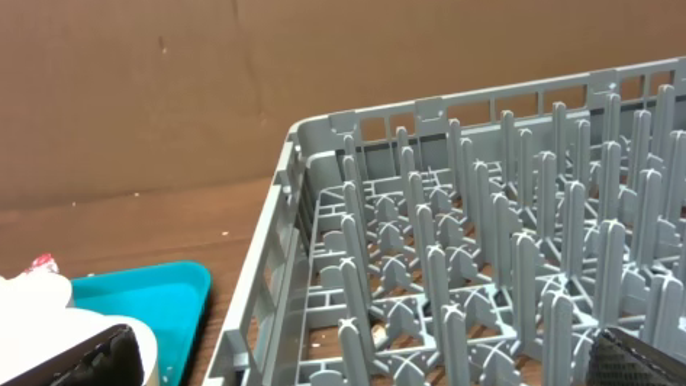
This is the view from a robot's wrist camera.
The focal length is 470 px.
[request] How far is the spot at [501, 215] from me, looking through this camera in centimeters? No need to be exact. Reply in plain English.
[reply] The range from the camera to the spot at [501, 215] is 34 cm.
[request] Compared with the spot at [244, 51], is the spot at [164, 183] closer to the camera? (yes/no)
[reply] no
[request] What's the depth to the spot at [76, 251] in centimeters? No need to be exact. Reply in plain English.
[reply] The camera depth at the spot at [76, 251] is 56 cm.
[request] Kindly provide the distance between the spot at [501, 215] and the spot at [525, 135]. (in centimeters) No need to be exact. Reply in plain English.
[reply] The Euclidean distance from the spot at [501, 215] to the spot at [525, 135] measures 13 cm.
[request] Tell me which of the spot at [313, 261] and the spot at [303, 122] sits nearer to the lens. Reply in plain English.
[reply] Of the spot at [303, 122] and the spot at [313, 261], the one nearer the lens is the spot at [313, 261].
